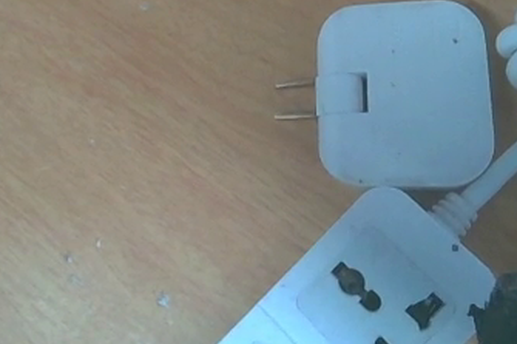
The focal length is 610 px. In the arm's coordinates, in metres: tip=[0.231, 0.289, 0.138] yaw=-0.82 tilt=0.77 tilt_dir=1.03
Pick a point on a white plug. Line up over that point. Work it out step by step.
White plug: pixel (402, 82)
Where the gripper would land: (290, 286)
Gap right in the picture ≈ 0.038 m
Gap up in the picture ≈ 0.066 m
Picture right, in the arm's axes = (cos(yaw), sin(yaw)) = (cos(-0.82), sin(-0.82)) = (0.682, -0.731)
Picture up, in the arm's axes = (-sin(yaw), cos(yaw)) = (0.731, 0.682)
Move = gap right × picture right + gap up × picture up = 0.038 × (0.682, -0.731) + 0.066 × (0.731, 0.682) = (0.074, 0.017) m
Goal = tip + move = (0.231, 0.289) + (0.074, 0.017) = (0.305, 0.306) m
Length of the move = √(0.074² + 0.017²) = 0.076 m
Already lined up (within 0.02 m)? 0.076 ≥ 0.02, so no
